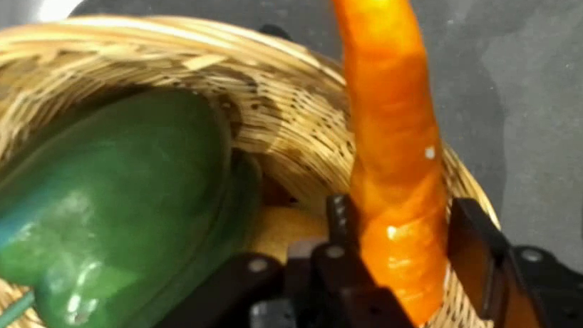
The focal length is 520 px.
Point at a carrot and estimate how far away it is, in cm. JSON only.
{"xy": [398, 191], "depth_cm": 15.1}
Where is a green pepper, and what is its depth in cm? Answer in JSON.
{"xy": [119, 205], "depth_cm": 15.4}
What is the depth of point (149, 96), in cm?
17.6
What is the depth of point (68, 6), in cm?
20.9
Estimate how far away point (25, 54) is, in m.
0.145
